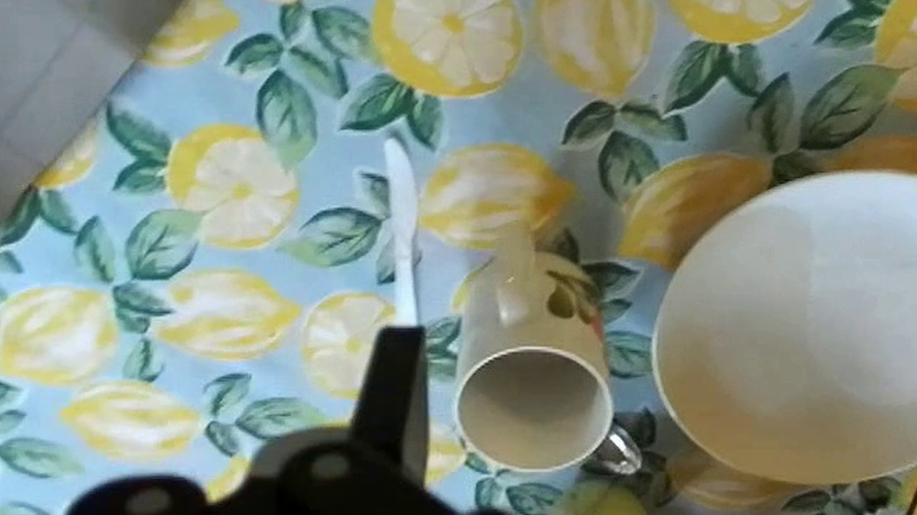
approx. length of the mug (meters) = 0.118
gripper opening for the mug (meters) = 0.073
